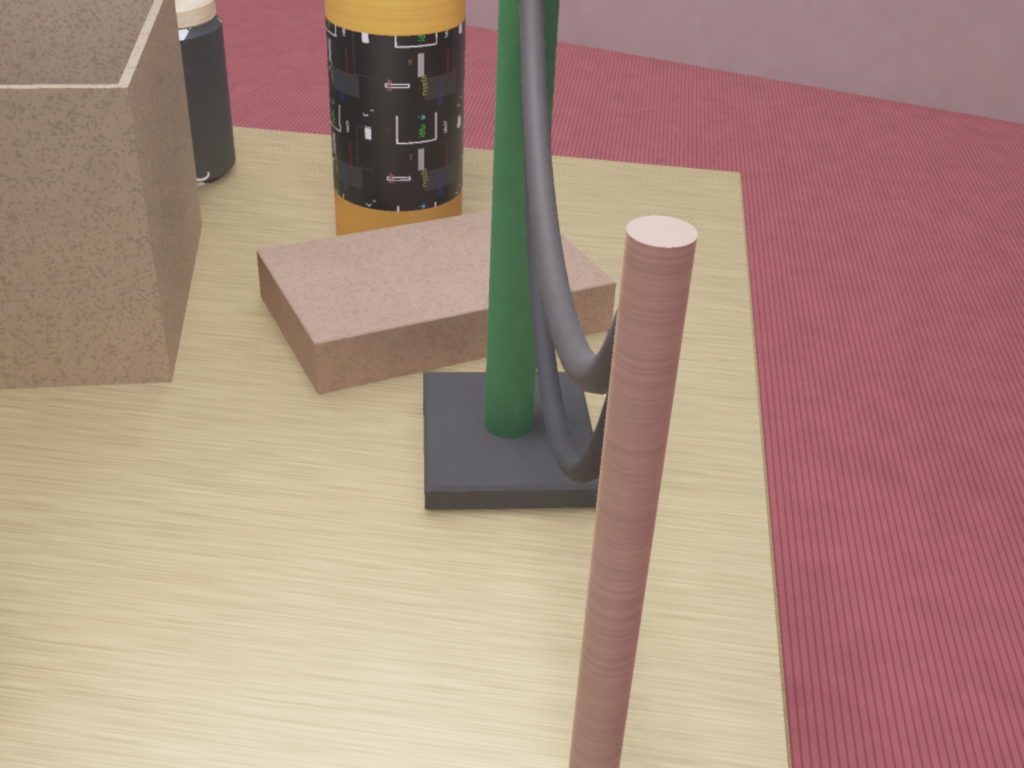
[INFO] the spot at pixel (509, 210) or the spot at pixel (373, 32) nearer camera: spot at pixel (509, 210)
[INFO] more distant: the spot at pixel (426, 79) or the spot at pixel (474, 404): spot at pixel (426, 79)
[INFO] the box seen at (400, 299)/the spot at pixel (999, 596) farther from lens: spot at pixel (999, 596)
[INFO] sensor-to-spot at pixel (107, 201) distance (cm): 57.4
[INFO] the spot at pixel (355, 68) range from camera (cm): 69.5
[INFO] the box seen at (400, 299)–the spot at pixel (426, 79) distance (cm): 14.5
